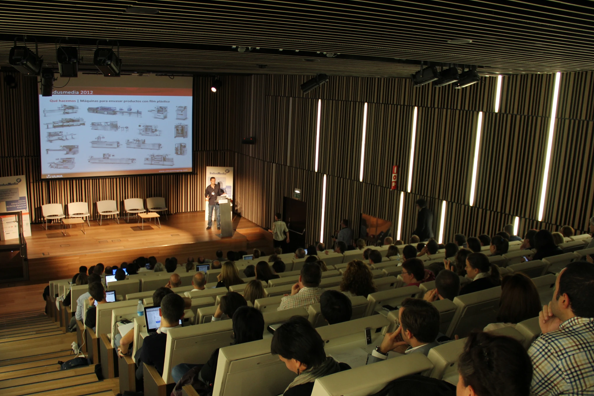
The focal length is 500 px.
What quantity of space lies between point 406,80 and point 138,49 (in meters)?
5.89

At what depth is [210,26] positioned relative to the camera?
167 inches

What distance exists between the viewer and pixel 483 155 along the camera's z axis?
8978 mm

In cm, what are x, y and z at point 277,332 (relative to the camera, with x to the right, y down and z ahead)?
(-9, 63, 236)

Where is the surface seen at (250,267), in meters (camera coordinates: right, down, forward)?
(-0.61, 0.92, 6.63)

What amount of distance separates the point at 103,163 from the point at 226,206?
13.3ft

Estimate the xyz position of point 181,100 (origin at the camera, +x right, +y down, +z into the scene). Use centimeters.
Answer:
(-359, -305, 1562)

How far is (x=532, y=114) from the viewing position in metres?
8.16

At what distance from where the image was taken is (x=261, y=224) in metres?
15.7

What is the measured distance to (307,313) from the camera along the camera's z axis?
335 centimetres

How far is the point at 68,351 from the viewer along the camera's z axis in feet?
20.2

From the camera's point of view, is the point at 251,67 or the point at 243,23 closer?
the point at 243,23

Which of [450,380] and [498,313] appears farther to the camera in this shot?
[498,313]

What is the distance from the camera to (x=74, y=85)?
13794 mm

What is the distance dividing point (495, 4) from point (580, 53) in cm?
282

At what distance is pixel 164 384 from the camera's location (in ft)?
10.6

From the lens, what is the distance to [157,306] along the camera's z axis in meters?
4.26

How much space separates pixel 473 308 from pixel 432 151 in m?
6.91

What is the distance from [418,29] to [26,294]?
33.7ft

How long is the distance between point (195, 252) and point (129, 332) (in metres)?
9.53

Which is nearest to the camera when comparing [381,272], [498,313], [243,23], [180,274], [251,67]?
[498,313]

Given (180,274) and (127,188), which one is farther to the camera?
(127,188)

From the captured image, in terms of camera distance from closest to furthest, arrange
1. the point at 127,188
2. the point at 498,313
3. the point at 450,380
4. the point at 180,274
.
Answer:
the point at 450,380 → the point at 498,313 → the point at 180,274 → the point at 127,188
